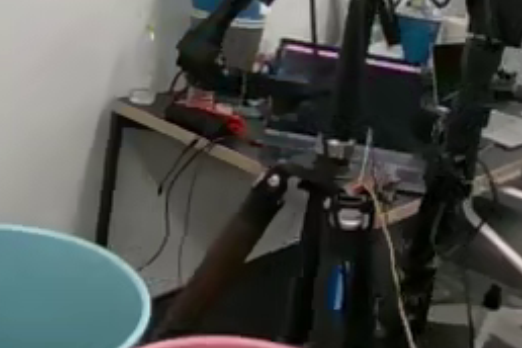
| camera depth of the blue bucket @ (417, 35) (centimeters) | 260 |
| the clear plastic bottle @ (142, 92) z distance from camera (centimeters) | 209 |
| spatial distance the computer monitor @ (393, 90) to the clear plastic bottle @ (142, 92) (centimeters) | 65 |
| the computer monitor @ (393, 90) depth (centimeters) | 187 |
